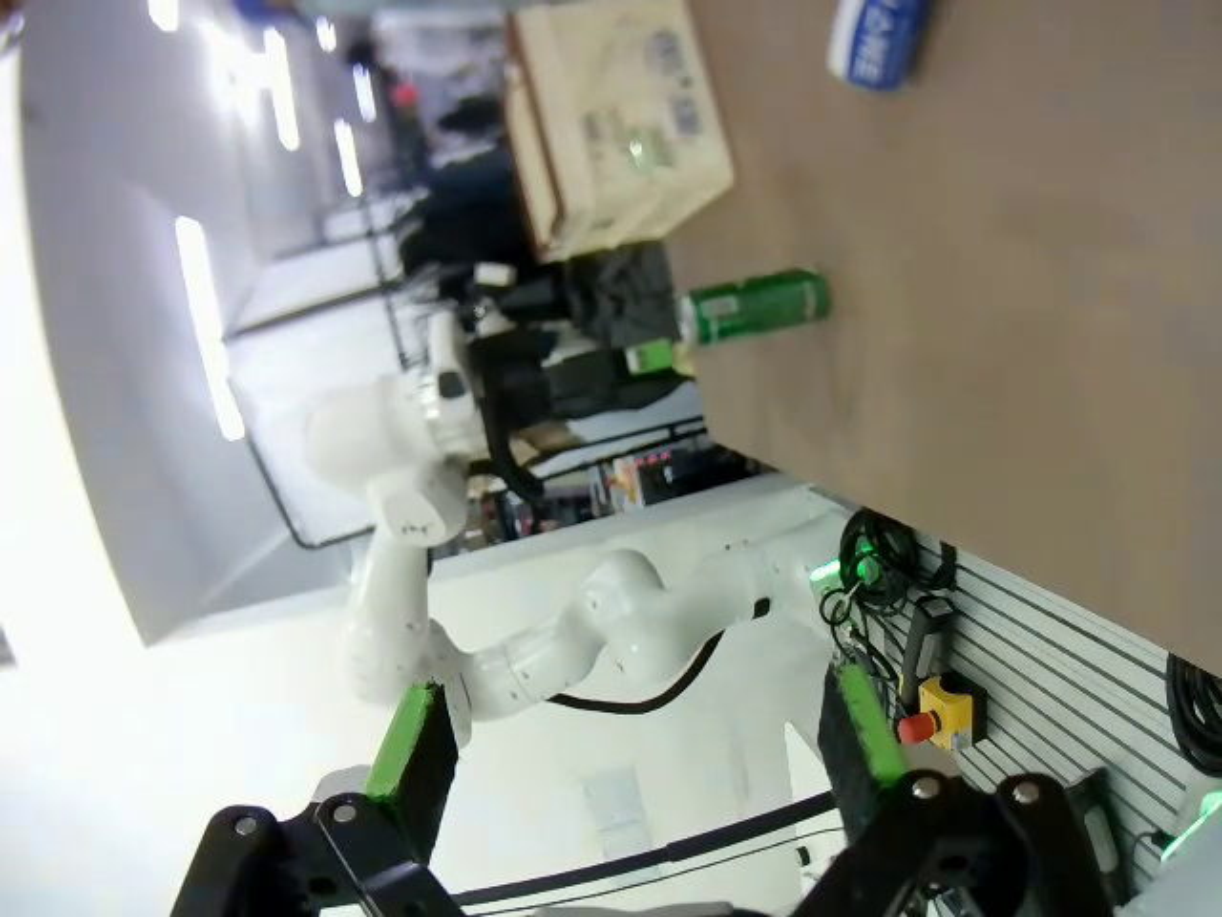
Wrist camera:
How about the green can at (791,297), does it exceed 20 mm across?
yes
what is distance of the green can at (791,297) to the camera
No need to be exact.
roughly 59 cm
